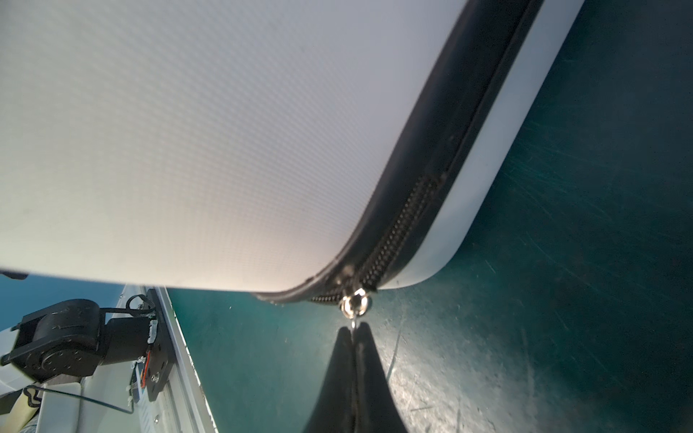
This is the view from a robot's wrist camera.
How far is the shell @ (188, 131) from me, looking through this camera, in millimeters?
45
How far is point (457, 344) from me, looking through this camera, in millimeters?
154
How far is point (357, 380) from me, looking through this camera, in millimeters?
68
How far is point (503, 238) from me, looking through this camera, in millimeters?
153
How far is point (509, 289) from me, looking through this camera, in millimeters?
145
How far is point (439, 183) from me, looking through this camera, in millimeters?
85
